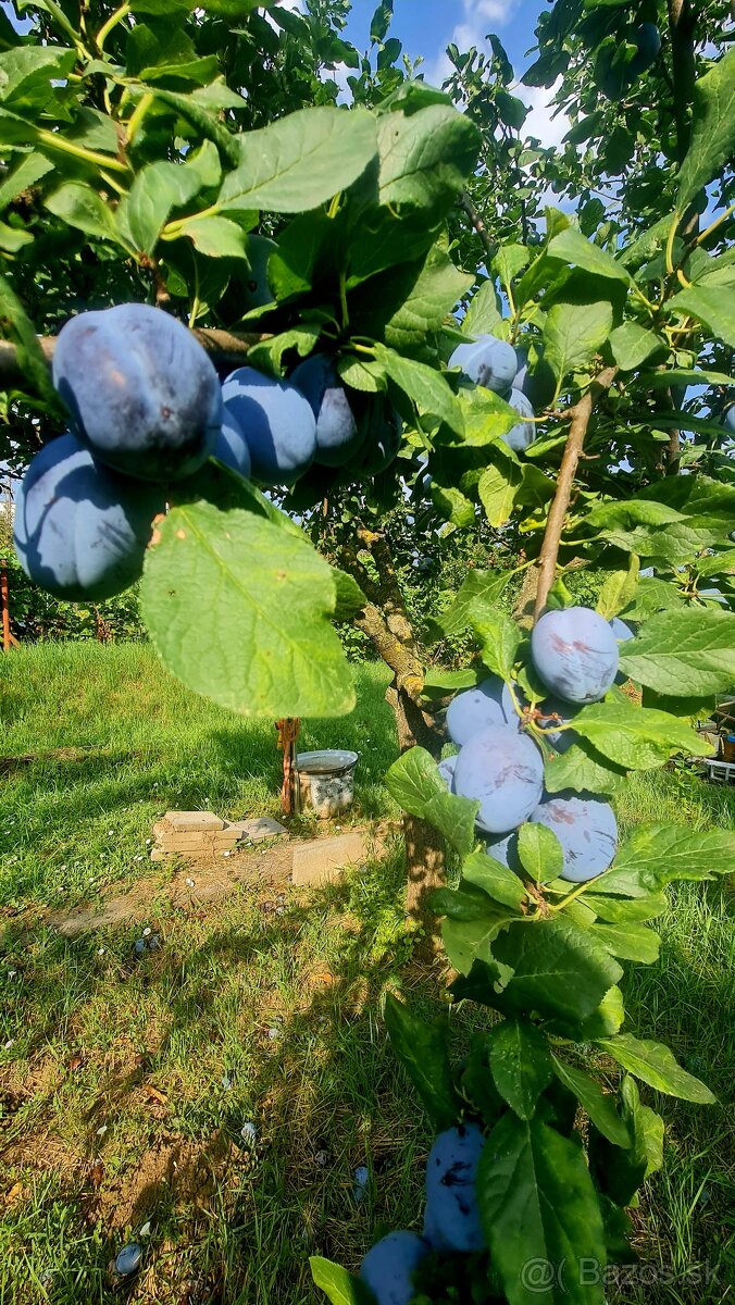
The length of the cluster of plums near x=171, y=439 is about 10.7 centimeters.
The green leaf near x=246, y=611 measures 4.9 centimeters across.
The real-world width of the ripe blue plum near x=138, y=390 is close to 4.0 centimeters.
